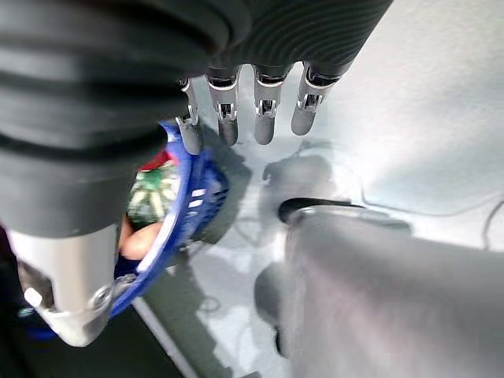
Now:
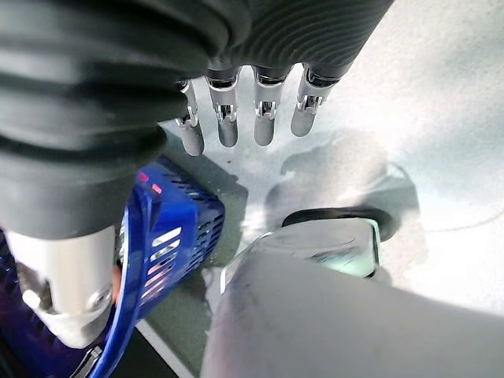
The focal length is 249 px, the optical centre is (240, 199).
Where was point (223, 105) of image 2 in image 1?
on the gripper
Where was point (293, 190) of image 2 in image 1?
[294, 179]
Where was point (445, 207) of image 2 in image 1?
[422, 213]
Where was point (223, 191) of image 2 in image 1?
[228, 169]
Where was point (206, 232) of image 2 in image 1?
[212, 202]
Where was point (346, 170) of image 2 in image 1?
[344, 168]
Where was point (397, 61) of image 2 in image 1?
[406, 79]
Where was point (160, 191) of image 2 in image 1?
moved
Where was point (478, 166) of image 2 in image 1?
[455, 182]
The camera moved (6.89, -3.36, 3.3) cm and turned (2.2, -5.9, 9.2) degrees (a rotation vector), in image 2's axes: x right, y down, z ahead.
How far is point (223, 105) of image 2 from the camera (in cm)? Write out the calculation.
In image 1: it moves with the camera, so can't triangulate
Depth by eye ≈ 16.1 cm
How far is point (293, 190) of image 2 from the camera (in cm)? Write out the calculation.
In image 1: (294, 179)
Lens distortion: small
Without the rotation = (294, 179) rotated by (-2.2, 5.9, -9.2) degrees = (318, 177)
Disparity in x = 318 - 293 = 25 px
Pixels from centre = 318 - 240 = 78 px
Depth = (focal length * move right - pixels from centre * move ahead) / disparity = (249 * 6.89 - 78 * 3.3) / 25 = (1715.61 - 257.4) / 25 = 1458.21 / 25 = 58.3 cm
